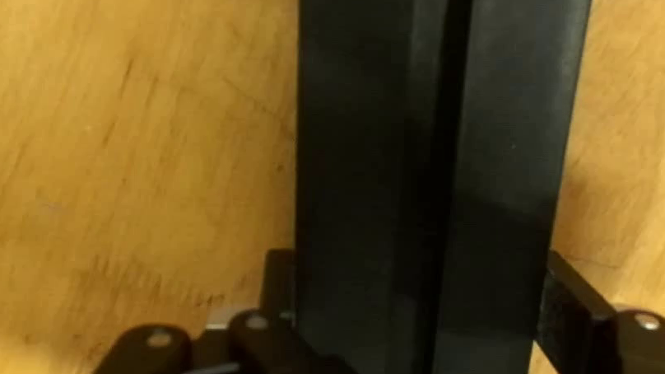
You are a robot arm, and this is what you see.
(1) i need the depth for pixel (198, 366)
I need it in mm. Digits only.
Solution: 113
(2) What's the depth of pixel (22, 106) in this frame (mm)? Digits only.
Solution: 162
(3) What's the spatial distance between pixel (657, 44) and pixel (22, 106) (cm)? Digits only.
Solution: 17.2
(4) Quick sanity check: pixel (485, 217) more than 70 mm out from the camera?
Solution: yes
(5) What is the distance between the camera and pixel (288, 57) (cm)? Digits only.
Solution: 16.2
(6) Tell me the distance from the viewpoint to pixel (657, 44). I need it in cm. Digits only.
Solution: 16.7
